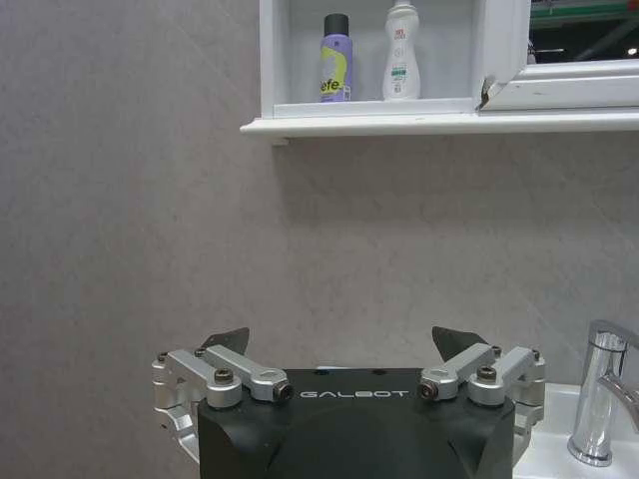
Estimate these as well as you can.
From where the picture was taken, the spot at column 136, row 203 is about 27 inches away.
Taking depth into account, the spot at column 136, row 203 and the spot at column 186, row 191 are 4 inches apart.
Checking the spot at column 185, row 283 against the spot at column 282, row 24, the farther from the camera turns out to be the spot at column 185, row 283.
